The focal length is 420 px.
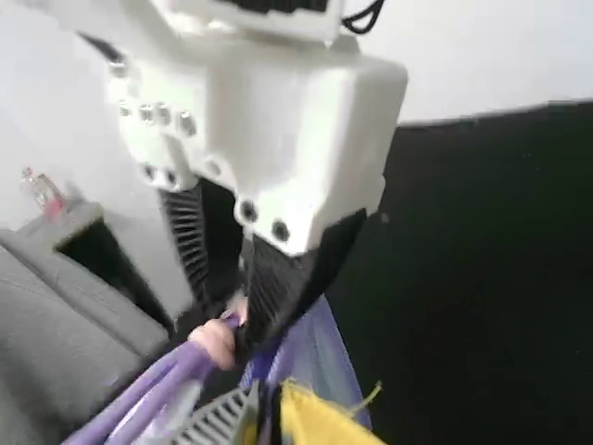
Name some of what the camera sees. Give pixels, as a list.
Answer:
- purple pouch (317,346)

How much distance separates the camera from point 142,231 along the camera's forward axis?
2.381ft

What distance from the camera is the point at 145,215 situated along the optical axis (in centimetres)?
72.8
